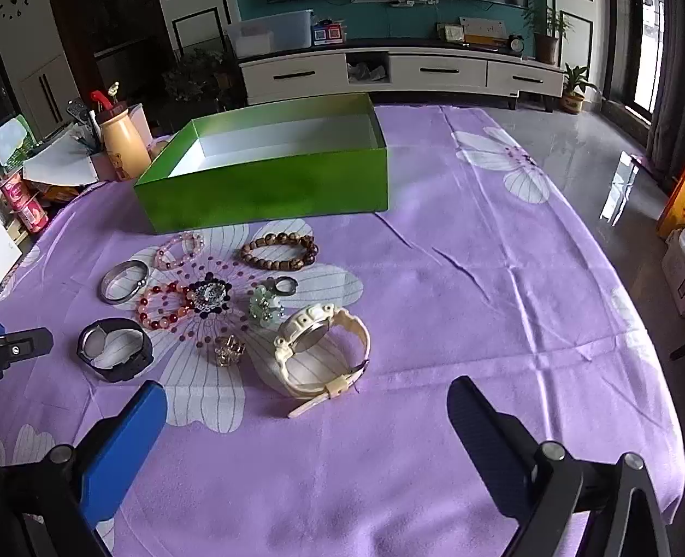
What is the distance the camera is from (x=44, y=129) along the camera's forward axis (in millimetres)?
1846

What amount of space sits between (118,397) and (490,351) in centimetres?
29.3

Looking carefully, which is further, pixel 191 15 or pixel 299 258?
pixel 191 15

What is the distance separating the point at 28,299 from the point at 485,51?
221.9cm

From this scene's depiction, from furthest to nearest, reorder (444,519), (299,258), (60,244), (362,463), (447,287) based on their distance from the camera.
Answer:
(60,244) → (299,258) → (447,287) → (362,463) → (444,519)

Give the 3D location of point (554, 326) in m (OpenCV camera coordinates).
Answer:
(0.176, 0.038, 0.235)

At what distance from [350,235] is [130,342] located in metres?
0.233

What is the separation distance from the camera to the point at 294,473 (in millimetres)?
180

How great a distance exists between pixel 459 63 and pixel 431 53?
17.5cm

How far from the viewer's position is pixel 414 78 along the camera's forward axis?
1663 mm

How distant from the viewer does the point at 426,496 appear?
16.3 cm

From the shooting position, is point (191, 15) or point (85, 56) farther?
point (85, 56)

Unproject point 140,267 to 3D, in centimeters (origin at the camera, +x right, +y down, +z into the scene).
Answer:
(-22.1, -1.3, 32.3)

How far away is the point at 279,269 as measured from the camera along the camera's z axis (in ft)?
0.985

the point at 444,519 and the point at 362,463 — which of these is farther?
the point at 362,463

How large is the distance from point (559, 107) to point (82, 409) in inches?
107.90

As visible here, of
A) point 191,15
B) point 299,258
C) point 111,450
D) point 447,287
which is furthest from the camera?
point 191,15

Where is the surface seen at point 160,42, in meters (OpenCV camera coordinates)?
(-1.823, -2.514, 2.491)

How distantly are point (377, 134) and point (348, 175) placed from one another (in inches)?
3.86

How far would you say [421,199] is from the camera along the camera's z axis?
0.361 meters

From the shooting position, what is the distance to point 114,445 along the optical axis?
2.52 inches

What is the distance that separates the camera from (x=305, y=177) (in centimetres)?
31.7

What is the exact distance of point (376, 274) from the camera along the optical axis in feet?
0.954
